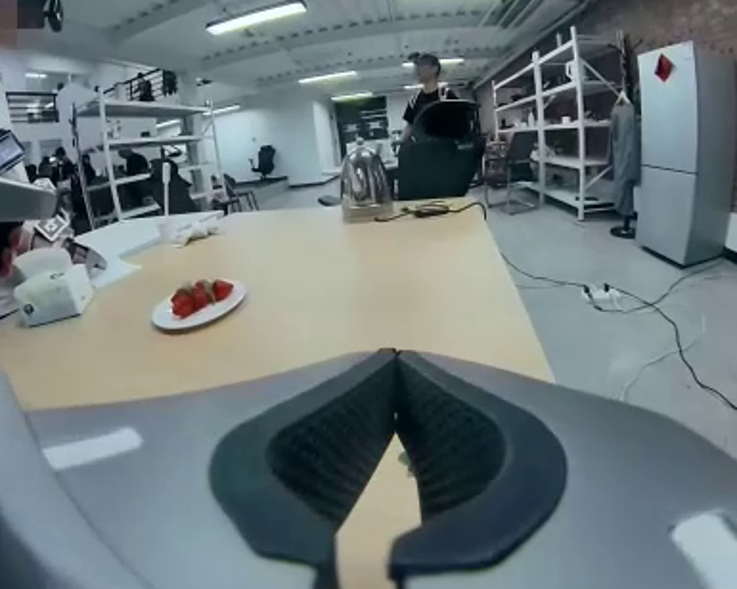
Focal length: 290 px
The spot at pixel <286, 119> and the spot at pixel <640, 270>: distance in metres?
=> about 5.46 m
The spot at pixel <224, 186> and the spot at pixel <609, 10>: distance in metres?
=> about 5.58 m
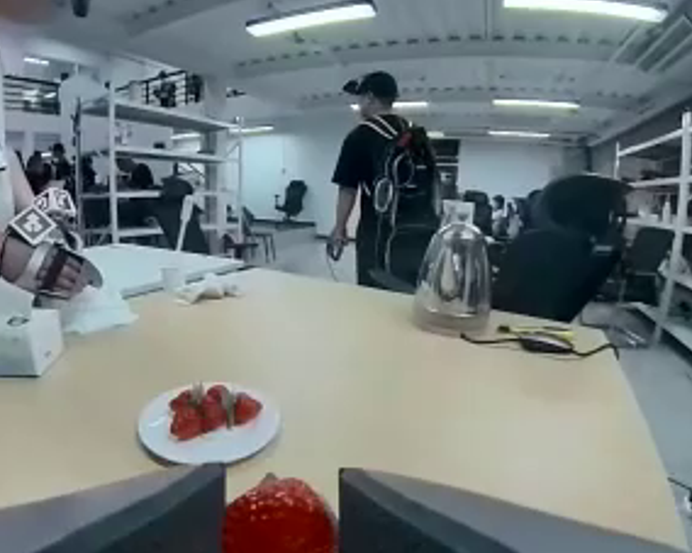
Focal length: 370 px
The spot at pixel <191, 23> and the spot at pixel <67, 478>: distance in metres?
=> about 4.37 m
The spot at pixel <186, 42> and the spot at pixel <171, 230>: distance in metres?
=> about 3.13 m
